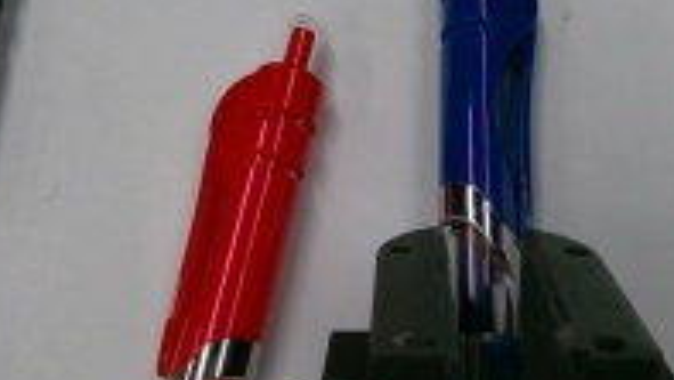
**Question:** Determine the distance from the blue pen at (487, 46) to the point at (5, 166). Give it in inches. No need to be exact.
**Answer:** Roughly 3 in.

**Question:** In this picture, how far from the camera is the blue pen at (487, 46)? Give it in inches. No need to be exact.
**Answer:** I'd estimate 4 in.

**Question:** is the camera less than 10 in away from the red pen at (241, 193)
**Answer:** yes

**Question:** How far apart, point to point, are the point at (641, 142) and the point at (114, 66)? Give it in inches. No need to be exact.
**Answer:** Straight line: 4 in.

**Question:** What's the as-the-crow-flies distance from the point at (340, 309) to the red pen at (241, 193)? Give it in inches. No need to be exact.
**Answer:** Best guess: 1 in.

